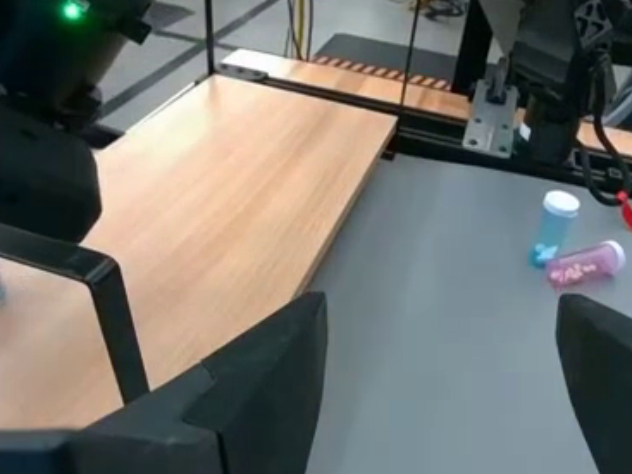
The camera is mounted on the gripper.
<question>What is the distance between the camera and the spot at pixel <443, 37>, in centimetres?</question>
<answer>313.3 cm or so.</answer>
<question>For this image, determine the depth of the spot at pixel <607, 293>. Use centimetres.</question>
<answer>It's roughly 41.1 cm from the lens.</answer>
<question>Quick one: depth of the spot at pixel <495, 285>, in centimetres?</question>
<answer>Depth: 41.3 cm.</answer>
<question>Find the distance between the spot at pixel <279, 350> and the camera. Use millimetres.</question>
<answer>Somewhere near 80 mm.</answer>
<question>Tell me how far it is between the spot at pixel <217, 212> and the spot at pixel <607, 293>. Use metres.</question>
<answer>They're about 0.300 m apart.</answer>
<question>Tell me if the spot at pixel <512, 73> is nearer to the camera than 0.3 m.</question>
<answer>no</answer>
